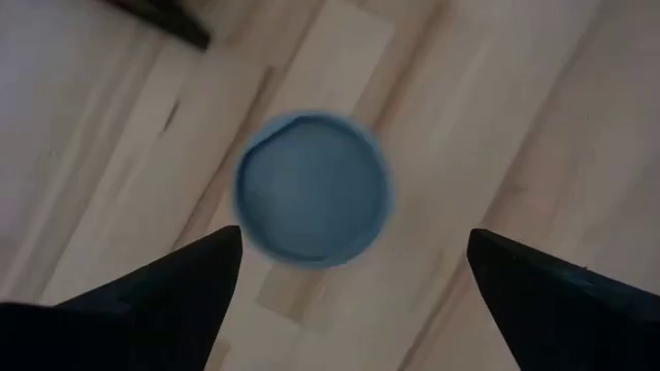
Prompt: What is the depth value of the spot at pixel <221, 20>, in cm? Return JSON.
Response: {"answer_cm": 18.6}

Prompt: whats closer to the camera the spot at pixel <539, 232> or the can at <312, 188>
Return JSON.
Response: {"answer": "can at <312, 188>"}

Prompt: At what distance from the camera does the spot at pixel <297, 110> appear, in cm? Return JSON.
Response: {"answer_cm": 18.7}

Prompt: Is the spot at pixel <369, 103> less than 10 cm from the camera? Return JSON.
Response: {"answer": false}

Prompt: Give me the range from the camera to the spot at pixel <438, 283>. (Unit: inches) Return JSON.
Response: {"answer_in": 7.5}

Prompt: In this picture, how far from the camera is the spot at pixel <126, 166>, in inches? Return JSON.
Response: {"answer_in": 7.5}

